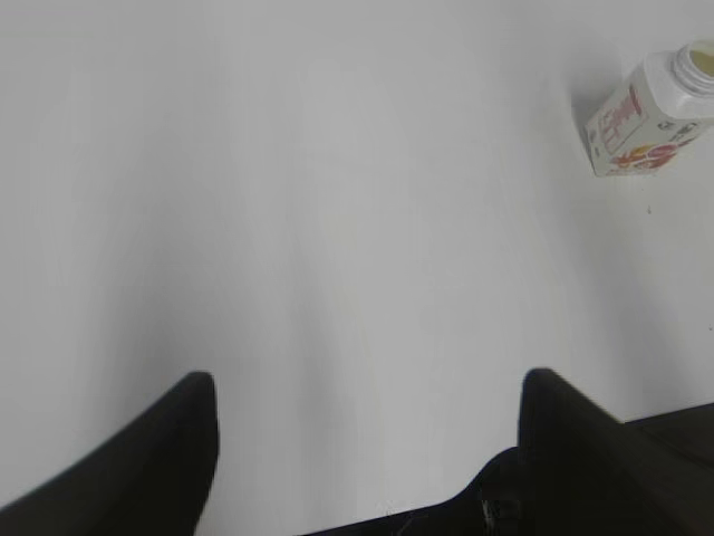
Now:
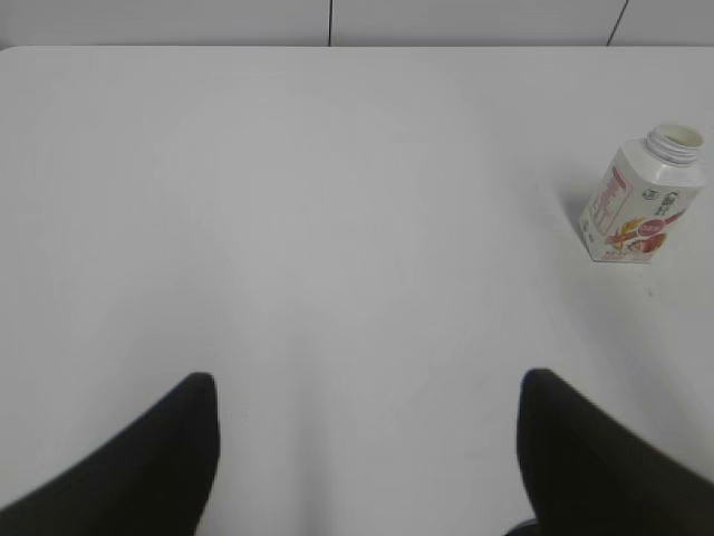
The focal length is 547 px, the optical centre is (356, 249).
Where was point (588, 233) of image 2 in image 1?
[594, 146]
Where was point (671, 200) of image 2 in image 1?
[688, 129]
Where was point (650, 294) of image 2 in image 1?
[650, 212]
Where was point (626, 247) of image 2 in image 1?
[632, 166]
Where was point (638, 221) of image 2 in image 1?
[649, 147]
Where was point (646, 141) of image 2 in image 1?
[672, 63]
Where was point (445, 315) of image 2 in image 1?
[442, 254]
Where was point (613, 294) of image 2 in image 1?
[611, 215]
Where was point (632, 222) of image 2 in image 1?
[641, 148]
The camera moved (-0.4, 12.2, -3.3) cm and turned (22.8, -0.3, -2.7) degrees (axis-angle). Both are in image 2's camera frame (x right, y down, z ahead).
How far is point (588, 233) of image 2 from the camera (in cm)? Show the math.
Match in image 1: (594, 146)
Lens distortion: small
Without the rotation = (594, 146) rotated by (-22.8, 0.3, 2.7) degrees = (599, 378)
Disparity in y = 378 − 233 = 145 px
Pixels from centre = 378 − 249 = 129 px
Depth = (focal length × move down − pixels from centre × move ahead) ÷ disparity = (547 × 12.2 − 129 × (-3.3)) ÷ 145 = (6673.4 − (-425.7)) ÷ 145 = 7099.1 ÷ 145 = 49.0 cm
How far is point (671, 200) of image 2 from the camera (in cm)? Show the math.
Match in image 1: (688, 129)
Lens distortion: small
Without the rotation = (688, 129) rotated by (-22.8, 0.3, 2.7) degrees = (692, 366)
Disparity in y = 366 − 200 = 166 px
Pixels from centre = 366 − 249 = 117 px
Depth = (focal length × move down − pixels from centre × move ahead) ÷ disparity = (547 × 12.2 − 117 × (-3.3)) ÷ 166 = (6673.4 − (-386.1)) ÷ 166 = 7059.5 ÷ 166 = 42.5 cm
